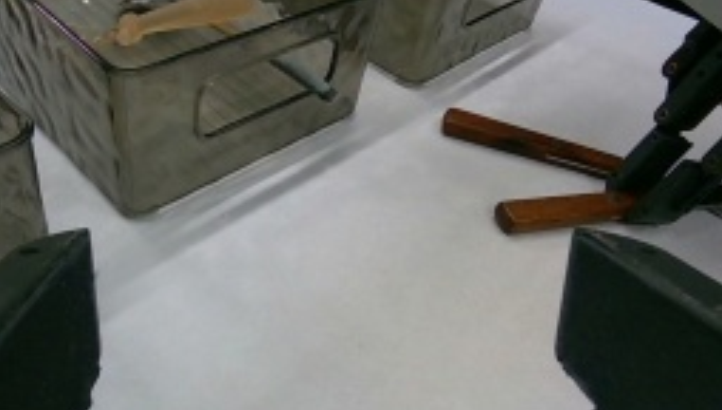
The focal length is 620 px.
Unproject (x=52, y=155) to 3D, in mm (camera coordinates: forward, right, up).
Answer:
(278, -148, 24)

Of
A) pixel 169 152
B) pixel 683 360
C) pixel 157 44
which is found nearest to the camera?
pixel 683 360

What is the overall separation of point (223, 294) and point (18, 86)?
0.154 m

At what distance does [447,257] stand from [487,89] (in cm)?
15.5

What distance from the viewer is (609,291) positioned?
86mm

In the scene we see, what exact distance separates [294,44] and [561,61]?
0.245 metres

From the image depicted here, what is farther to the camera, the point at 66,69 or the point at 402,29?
the point at 402,29

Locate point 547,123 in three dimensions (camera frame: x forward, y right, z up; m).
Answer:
(0.384, 0.108, 0.048)

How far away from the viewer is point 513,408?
234 millimetres

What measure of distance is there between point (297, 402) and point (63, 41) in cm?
16.3

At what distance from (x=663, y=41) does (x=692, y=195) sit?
23.8 cm

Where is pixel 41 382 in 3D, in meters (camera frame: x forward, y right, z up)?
(0.070, -0.039, -0.022)

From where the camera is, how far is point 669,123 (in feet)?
1.036

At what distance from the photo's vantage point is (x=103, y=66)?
0.699 ft

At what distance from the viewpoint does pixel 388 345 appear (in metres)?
0.243

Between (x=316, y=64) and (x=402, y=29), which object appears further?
(x=402, y=29)

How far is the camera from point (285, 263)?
262 mm

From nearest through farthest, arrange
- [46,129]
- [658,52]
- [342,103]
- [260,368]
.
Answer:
[260,368], [46,129], [342,103], [658,52]

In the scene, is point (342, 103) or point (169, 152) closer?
point (169, 152)

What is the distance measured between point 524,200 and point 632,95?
0.549 feet

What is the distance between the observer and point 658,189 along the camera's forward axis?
12.34 inches

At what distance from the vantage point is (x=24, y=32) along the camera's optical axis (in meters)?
0.252

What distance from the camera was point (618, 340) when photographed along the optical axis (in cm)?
8.5
